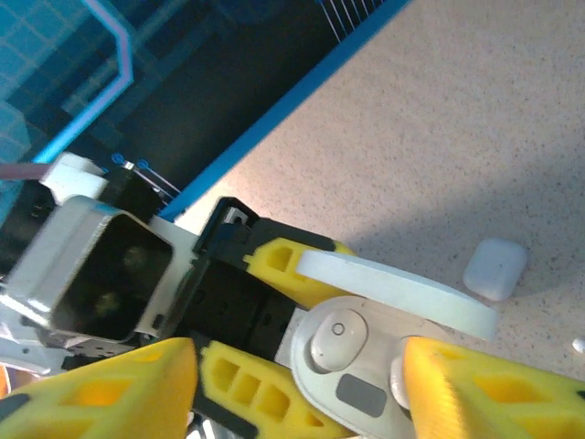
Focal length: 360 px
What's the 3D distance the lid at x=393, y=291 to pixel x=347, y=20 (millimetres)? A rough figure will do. 705 mm
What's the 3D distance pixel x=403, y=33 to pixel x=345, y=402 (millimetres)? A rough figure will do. 638 mm
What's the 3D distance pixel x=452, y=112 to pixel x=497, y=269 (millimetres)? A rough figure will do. 236 mm
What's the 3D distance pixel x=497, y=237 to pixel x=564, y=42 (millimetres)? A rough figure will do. 277 mm
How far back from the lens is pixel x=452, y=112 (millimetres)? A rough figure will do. 470 mm
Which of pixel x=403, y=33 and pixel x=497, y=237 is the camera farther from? pixel x=403, y=33
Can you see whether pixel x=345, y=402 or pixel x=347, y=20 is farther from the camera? pixel x=347, y=20
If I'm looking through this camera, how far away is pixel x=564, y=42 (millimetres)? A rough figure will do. 437 mm
